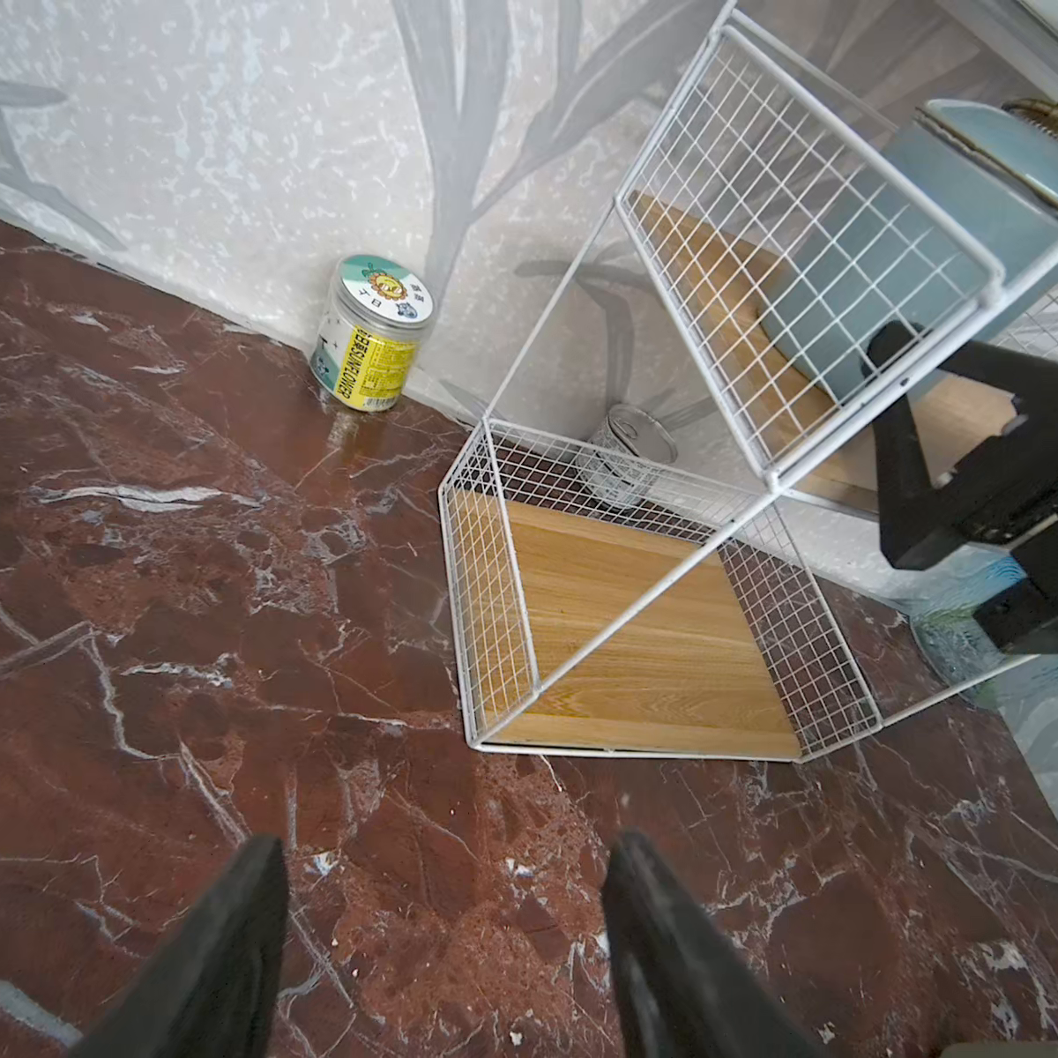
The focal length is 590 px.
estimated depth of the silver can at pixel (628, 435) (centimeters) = 54.0
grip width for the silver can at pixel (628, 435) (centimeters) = 9.0
